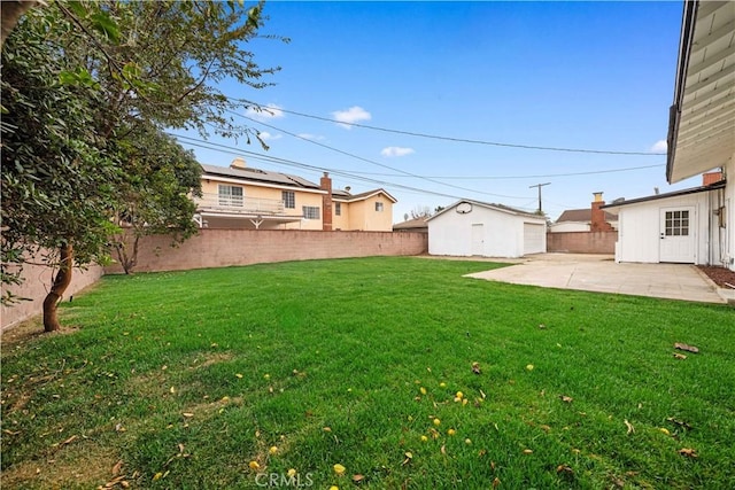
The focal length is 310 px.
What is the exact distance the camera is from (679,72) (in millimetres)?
4586

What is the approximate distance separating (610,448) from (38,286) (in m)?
8.33

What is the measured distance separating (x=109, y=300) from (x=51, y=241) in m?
4.90

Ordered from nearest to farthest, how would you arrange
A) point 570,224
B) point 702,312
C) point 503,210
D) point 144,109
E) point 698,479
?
point 698,479, point 144,109, point 702,312, point 503,210, point 570,224

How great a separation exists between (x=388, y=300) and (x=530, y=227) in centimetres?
1768

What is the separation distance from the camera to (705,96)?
536cm

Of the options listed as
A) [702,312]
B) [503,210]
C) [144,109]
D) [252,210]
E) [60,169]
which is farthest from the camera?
[252,210]

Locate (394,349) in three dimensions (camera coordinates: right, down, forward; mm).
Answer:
(296, 1148, 3396)

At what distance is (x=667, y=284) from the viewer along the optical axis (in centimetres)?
722

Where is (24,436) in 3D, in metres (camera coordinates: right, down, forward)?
(-2.36, 1.32, 2.13)

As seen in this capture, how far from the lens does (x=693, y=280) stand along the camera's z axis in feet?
24.8

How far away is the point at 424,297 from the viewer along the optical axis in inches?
235

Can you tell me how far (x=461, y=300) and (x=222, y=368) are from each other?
13.6 ft

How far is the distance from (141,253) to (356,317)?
11.6 meters

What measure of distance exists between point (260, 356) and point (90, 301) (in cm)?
559

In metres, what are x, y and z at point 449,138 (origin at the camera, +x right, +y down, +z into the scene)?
(5.30, -6.89, 19.95)

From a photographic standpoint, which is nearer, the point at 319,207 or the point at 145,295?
the point at 145,295

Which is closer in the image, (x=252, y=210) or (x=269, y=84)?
(x=269, y=84)

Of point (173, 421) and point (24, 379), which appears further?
point (24, 379)

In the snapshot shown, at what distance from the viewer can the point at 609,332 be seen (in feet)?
12.7

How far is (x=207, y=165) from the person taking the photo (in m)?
23.4

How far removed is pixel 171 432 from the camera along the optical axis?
2.12 meters

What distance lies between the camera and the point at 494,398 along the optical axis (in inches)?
94.5
